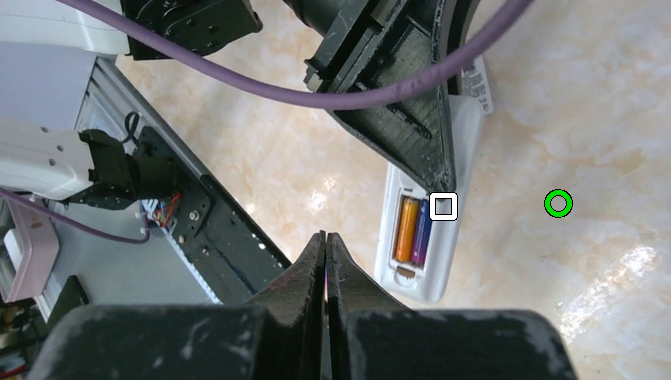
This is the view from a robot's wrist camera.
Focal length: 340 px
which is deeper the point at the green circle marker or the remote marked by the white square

The point at the green circle marker.

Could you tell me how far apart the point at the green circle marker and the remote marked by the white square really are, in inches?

5.3 inches.

